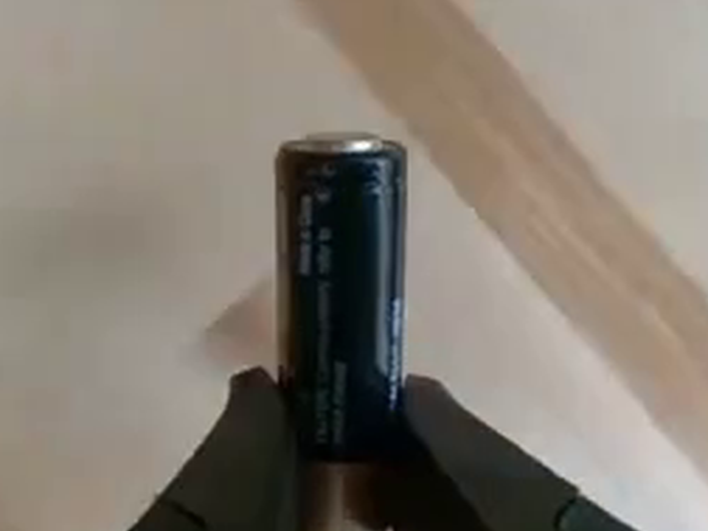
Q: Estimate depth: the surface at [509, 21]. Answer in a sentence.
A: It's roughly 11.7 cm from the lens.
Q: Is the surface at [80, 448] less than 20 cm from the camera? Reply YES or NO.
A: YES
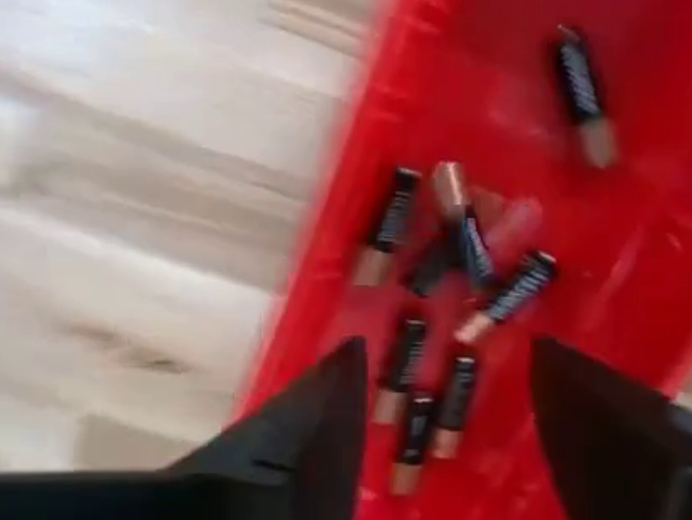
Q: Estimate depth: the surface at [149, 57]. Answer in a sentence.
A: It's roughly 22.1 cm from the lens.
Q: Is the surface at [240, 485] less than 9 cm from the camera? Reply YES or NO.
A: YES
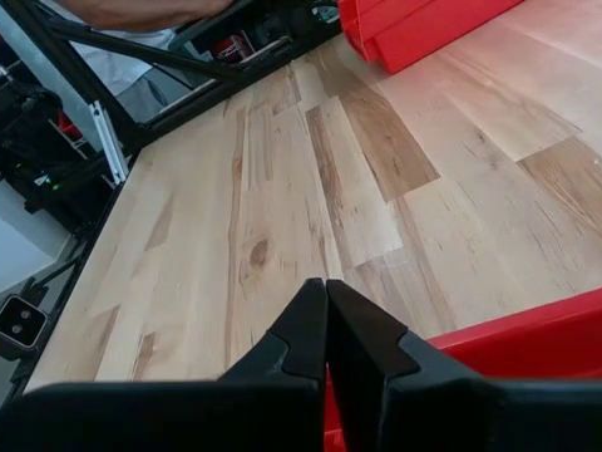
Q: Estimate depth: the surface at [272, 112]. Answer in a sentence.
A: It's roughly 55.2 cm from the lens.
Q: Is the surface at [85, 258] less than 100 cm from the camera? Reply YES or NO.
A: YES
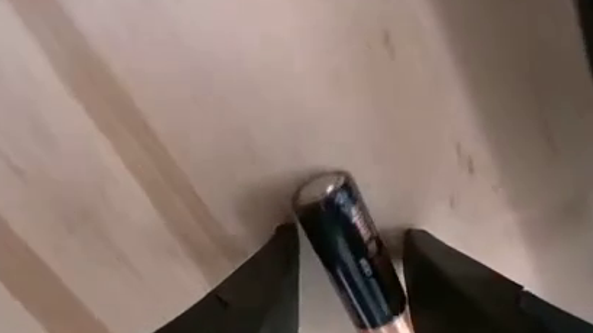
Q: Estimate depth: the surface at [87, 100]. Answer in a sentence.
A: It's roughly 9.2 cm from the lens.
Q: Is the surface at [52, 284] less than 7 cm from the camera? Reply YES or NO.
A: NO
